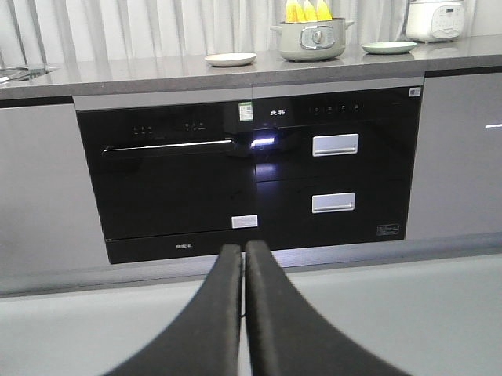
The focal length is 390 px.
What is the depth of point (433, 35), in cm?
167.4
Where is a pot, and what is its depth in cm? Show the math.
Position in the image: (314, 39)
Endpoints: (311, 21), (314, 59)
Apparent size = √((314 − 311)² + (59 − 21)²) = 38 px
Real size ≈ 12.6 cm
Distance from the camera = focal length × real size ÷ apparent size = 390 × 12.6 ÷ 38 = 129.3 cm
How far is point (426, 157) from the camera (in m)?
1.438
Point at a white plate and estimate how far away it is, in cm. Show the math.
Position in the image: (223, 59)
Endpoints: (205, 59), (253, 59)
Apparent size = 253 − 205 = 48 px
Real size ≈ 17.5 cm
Distance from the camera = focal length × real size ÷ apparent size = 390 × 17.5 ÷ 48 = 142.2 cm
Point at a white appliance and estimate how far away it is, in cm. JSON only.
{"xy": [434, 19], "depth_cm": 164.6}
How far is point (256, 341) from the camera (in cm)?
8.8
